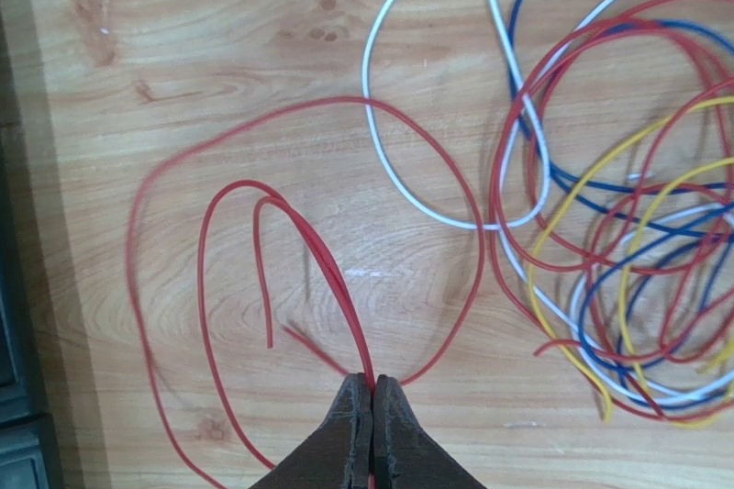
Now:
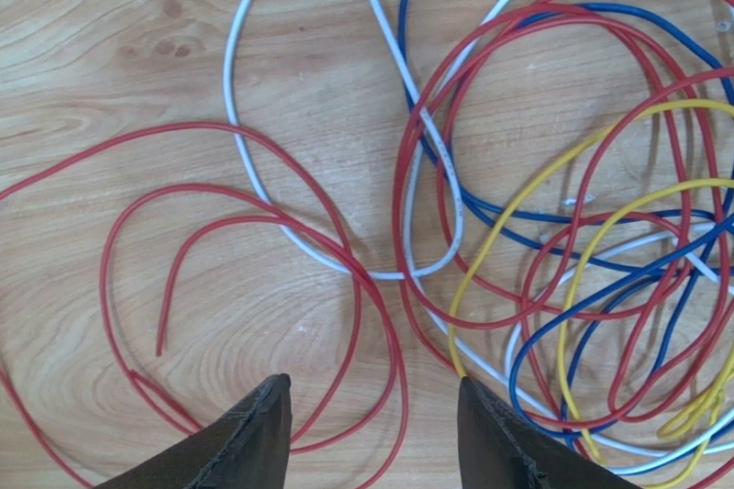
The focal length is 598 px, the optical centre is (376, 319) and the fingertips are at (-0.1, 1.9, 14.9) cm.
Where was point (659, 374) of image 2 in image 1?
[698, 326]
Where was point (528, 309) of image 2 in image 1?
[593, 262]
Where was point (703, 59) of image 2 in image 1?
out of view
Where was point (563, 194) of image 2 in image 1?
[629, 169]
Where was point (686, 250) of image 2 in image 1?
[726, 215]
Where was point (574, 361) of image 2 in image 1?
[629, 309]
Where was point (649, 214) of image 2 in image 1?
[698, 186]
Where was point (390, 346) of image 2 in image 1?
[474, 290]
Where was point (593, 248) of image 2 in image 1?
[650, 214]
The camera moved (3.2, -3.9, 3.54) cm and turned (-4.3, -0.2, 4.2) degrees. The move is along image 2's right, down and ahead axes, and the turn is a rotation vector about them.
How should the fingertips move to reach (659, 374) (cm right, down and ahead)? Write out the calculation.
In image 1: (698, 326)
Lens distortion: small
Without the rotation = (698, 326) rotated by (4.3, 0.2, -4.2) degrees = (700, 257)
Disparity in y = 257 - 374 = -117 px
Pixels from centre = 257 - 319 = -62 px
Depth = (focal length · move down - pixels from centre · move ahead) / disparity = (598 · (-3.9) - (-62) · 3.54) / (-117) = (-2332.2 - (-219.48)) / (-117) = -2112.72 / (-117) = 18.1 cm
Right of the camera = (x - centre x) · depth / focal length = (659 - 376) · 18.1 / 598 = 8.6 cm
Down from the camera = (y - centre y) · depth / focal length = (374 - 319) · 18.1 / 598 = 1.7 cm
Offset = (right, down, depth) - fingertips = (8.6, 1.7, 18.1) - (-0.1, 1.9, 14.9) = (8.7, -0.2, 3.2) cm
Would the fingertips close on that exact spot? no
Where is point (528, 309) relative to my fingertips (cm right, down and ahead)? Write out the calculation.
In image 1: (593, 262)
Lens distortion: small
Without the rotation = (593, 262) rotated by (4.3, 0.2, -4.2) degrees = (591, 200)
Disparity in y = 200 - 309 = -109 px
Pixels from centre = 200 - 319 = -119 px
Depth = (focal length · move down - pixels from centre · move ahead) / disparity = (598 · (-3.9) - (-119) · 3.54) / (-109) = (-2332.2 - (-421.26)) / (-109) = -1910.94 / (-109) = 17.5 cm
Right of the camera = (x - centre x) · depth / focal length = (528 - 376) · 17.5 / 598 = 4.4 cm
Down from the camera = (y - centre y) · depth / focal length = (309 - 319) · 17.5 / 598 = -0.3 cm
Offset = (right, down, depth) - fingertips = (4.4, -0.3, 17.5) - (-0.1, 1.9, 14.9) = (4.5, -2.2, 2.6) cm
Would the fingertips close on that exact spot? no
